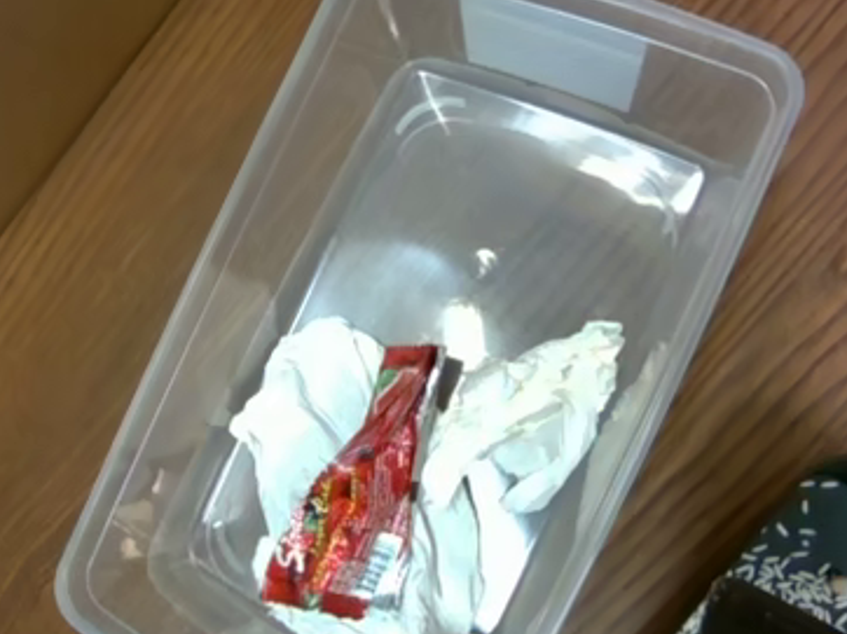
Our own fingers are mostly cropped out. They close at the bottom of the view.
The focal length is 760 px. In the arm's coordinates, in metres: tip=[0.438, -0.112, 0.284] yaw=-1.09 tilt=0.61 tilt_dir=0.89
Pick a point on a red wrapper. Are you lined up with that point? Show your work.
Red wrapper: at (359, 497)
Going straight down, the gripper lands at: (485, 483)
Gap right in the image ≈ -0.054 m
Gap up in the image ≈ -0.007 m
Image right, in the arm's axes = (cos(yaw), sin(yaw)) = (cos(-1.09), sin(-1.09)) = (0.462, -0.887)
Image up, in the arm's axes = (-sin(yaw), cos(yaw)) = (0.887, 0.462)
Move = gap right × image right + gap up × image up = -0.054 × (0.462, -0.887) + (-0.007) × (0.887, 0.462) = (-0.031, 0.045) m
Target = tip + move = (0.438, -0.112) + (-0.031, 0.045) = (0.407, -0.067) m
Length of the move = √((-0.031)² + 0.045²) = 0.055 m
Lined up (within 0.02 m)? 0.055 ≥ 0.02, so no
